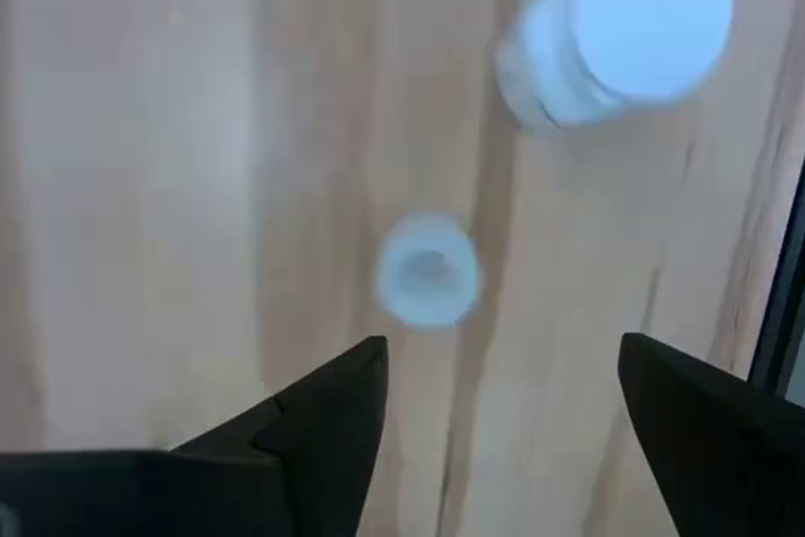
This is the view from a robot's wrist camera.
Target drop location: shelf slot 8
(1) To aim at the point at (424, 269), where should the TCP go, across and up or down? Answer in a sentence.
Solution: Translate 2 centimetres left and 1 centimetre up.
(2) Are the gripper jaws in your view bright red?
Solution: No, they're black.
(3) What's the vertical misalignment between the gripper heading and the larger white-capped bottle at (625, 48), seen in the wrist cam? Tell me briefly.
Solution: Target offset 7 centimetres up.
(4) Report the depth value at the point at (424, 269). Tell me briefly.
Solution: Estimated at 15 centimetres.
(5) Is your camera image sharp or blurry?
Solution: It's rather blurry.
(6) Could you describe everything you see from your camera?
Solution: I'm looking down at a light wooden surface with darker grain streaks. A small, round, whitish object sits near the middle, and a white container with a round top is at the upper right. My black gripper jaws reach in from the bottom, and a dark edge shows at the right.
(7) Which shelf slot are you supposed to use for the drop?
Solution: Slot 8.
